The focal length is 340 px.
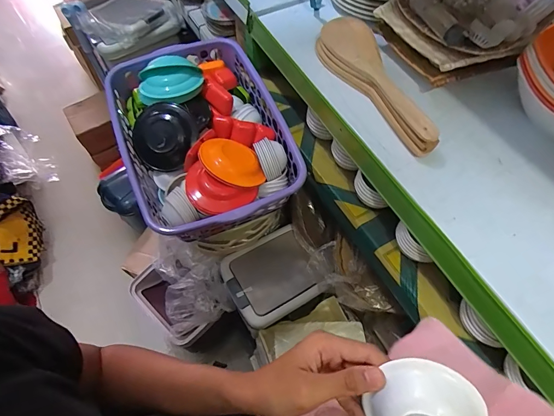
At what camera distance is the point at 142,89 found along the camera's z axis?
2.382 feet

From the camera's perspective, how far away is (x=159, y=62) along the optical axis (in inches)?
27.47

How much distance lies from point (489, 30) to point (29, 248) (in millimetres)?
1611

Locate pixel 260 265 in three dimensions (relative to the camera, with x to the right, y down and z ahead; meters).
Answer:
(-0.040, 0.140, 0.814)

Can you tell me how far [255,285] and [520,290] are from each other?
51.7cm

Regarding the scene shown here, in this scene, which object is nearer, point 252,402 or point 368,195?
point 252,402

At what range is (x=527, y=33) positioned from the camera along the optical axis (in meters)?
0.509

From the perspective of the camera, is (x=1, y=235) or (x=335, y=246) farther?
(x=1, y=235)

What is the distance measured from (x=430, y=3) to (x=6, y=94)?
2.168 meters

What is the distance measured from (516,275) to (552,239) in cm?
8.4

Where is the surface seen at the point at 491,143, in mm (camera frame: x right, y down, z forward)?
(362, -109, 565)

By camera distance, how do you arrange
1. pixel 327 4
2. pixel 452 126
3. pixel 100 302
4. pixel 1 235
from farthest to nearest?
pixel 100 302 → pixel 1 235 → pixel 327 4 → pixel 452 126

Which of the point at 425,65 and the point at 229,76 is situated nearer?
the point at 425,65

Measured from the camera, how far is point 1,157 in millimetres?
1448

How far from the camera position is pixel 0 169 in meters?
1.411

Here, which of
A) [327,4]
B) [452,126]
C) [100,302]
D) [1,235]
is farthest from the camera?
[100,302]

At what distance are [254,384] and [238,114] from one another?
0.584 meters

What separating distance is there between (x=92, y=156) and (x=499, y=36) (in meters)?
1.615

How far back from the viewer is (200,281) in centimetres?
82.4

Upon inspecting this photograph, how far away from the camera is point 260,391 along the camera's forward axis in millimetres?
283

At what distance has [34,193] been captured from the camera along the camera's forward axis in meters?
1.583

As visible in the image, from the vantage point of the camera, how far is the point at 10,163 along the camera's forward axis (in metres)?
1.469

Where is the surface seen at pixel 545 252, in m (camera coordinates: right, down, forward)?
(0.368, 0.060, 0.461)
